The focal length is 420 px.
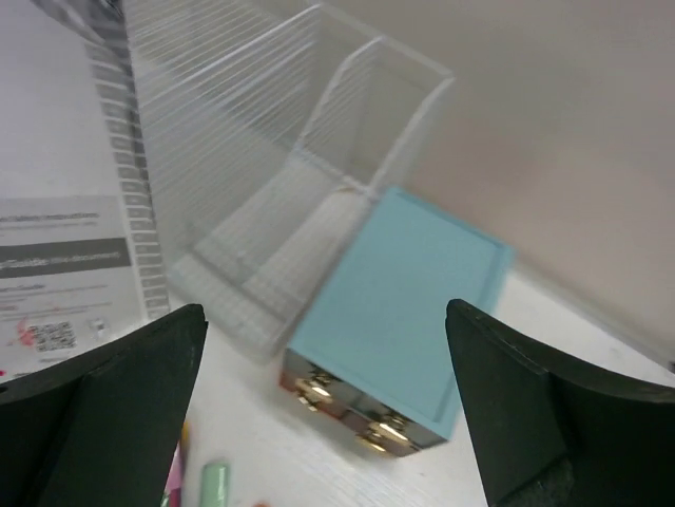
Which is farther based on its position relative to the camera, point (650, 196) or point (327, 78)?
point (327, 78)

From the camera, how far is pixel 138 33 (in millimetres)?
608

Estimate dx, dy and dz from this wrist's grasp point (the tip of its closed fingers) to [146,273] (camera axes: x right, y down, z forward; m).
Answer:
(-0.103, -0.010, 0.084)

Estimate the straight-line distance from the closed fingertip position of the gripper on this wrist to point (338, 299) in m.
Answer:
0.26

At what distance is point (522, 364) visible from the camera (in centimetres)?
8.7

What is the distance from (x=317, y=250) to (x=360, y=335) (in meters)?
0.23

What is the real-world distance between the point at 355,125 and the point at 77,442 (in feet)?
1.89

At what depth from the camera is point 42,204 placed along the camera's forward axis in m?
0.20

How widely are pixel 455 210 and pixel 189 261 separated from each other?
0.40 meters

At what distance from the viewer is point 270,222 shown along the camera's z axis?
615 millimetres

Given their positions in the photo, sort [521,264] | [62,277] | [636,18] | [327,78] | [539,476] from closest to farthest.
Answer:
[539,476], [62,277], [636,18], [327,78], [521,264]

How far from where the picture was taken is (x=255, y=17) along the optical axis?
0.57 m

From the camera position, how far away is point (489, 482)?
108 mm

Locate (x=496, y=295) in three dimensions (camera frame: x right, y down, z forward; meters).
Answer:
(0.163, 0.040, 0.433)

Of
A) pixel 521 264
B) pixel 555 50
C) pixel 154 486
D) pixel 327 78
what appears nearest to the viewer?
pixel 154 486

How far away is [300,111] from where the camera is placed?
0.60 metres

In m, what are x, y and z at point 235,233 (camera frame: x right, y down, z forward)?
(-0.148, -0.032, 0.595)

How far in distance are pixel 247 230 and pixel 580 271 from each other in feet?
1.59

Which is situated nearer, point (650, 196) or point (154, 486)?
point (154, 486)

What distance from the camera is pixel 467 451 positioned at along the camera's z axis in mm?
491

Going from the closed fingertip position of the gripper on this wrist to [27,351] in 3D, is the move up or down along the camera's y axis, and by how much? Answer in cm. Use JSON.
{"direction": "down", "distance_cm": 3.4}

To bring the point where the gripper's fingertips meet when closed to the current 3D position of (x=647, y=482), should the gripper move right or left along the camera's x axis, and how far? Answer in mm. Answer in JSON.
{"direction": "right", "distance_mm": 47}

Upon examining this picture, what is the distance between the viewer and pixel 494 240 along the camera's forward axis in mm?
470

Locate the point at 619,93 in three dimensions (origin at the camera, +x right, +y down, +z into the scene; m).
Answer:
(0.282, -0.164, 0.415)

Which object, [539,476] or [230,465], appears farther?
[230,465]

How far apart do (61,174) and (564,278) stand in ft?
2.09

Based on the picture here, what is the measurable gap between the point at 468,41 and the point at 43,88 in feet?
1.41
